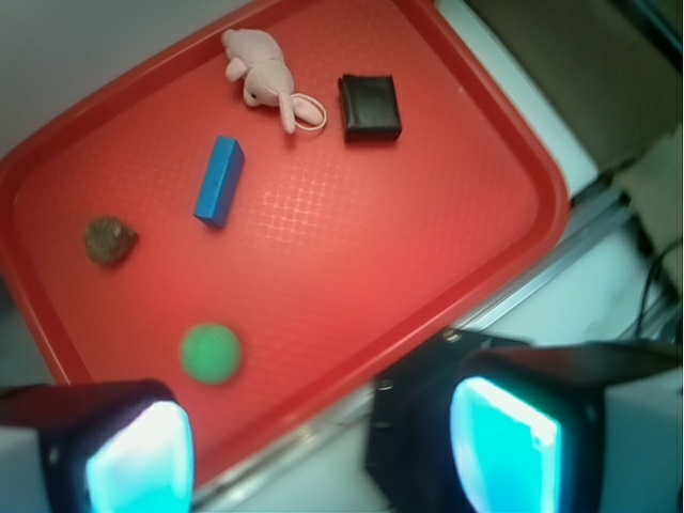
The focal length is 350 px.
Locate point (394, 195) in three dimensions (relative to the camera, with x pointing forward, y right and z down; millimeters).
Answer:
(277, 55, -52)

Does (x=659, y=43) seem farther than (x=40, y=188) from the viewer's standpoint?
No

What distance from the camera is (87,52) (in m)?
0.257

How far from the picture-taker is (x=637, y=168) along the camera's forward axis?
0.264 m

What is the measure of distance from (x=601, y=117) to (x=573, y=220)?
86mm

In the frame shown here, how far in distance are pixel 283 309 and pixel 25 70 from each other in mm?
272

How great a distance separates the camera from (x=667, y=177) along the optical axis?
24.6 cm

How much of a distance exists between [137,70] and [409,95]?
8.83 inches

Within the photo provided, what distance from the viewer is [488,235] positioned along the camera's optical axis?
27.6 centimetres

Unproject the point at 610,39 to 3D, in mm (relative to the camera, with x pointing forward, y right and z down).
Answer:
(219, 200, -156)

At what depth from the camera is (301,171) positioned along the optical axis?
27.6 centimetres

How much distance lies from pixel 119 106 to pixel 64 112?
47mm

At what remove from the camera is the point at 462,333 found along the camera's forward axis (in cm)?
25.5

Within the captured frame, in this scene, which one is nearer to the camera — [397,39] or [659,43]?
[659,43]

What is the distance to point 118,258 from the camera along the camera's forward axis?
0.865 feet

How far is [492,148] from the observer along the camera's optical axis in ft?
0.928

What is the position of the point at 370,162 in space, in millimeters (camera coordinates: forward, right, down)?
(278, 36, -78)

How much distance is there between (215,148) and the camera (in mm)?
250

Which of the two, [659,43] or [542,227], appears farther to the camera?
[542,227]

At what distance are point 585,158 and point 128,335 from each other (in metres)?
0.403

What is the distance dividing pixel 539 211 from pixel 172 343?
0.307 metres
